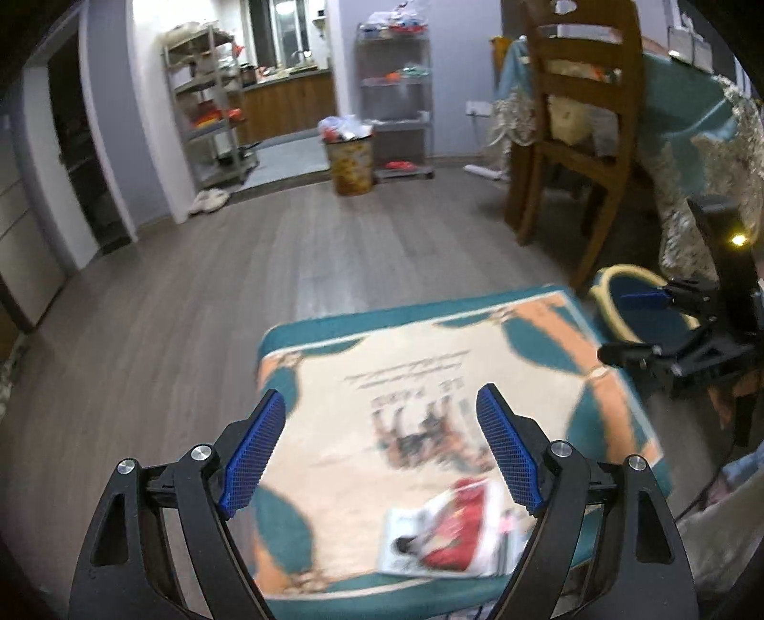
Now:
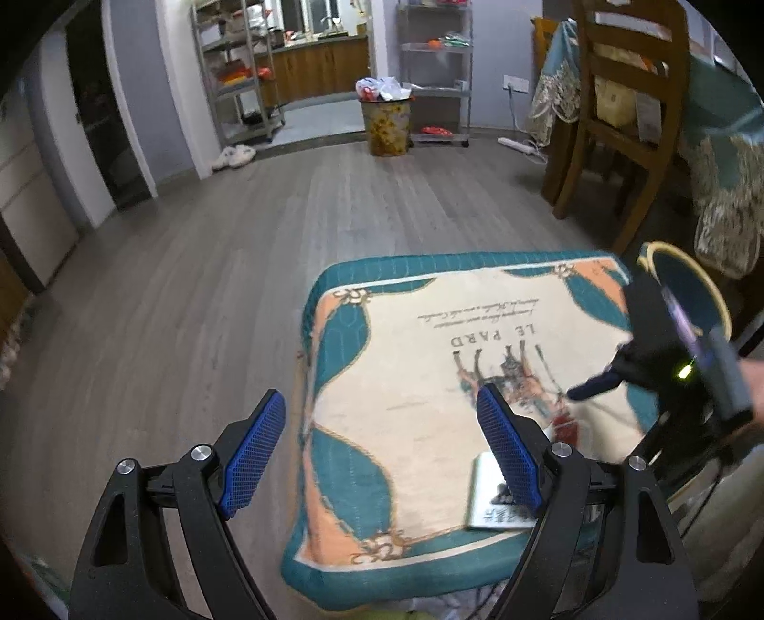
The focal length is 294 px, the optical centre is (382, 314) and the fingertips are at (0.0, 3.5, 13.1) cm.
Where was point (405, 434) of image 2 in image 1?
[325, 488]
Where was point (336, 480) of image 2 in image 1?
[268, 524]
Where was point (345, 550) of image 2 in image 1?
[277, 582]
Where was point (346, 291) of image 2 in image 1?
[282, 355]
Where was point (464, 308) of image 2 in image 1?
[390, 366]
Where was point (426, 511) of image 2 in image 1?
[342, 555]
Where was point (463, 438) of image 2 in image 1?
[377, 493]
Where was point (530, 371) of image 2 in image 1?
[451, 428]
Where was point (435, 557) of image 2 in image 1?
[353, 594]
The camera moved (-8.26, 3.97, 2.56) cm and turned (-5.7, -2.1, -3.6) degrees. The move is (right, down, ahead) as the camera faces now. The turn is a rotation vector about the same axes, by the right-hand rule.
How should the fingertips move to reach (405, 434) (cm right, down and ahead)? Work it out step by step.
Same point in image 1: (325, 488)
Lens distortion: too large to triangulate
Depth ≈ 26.4 cm
Right of the camera ≈ 2.1 cm
Down from the camera ≈ 11.4 cm
Offset = (right, down, depth) - fingertips = (2.1, 11.4, 26.4) - (0.0, 3.5, 13.1) = (2.1, 7.9, 13.3) cm
Between the fingers? no
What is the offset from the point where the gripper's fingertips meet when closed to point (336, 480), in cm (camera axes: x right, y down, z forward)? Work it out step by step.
Same point in image 1: (268, 524)
Lens distortion: too large to triangulate
Depth ≈ 23.6 cm
Right of the camera ≈ -4.3 cm
Down from the camera ≈ 15.2 cm
Offset = (right, down, depth) - fingertips = (-4.3, 15.2, 23.6) - (0.0, 3.5, 13.1) = (-4.3, 11.7, 10.5) cm
Between the fingers? no
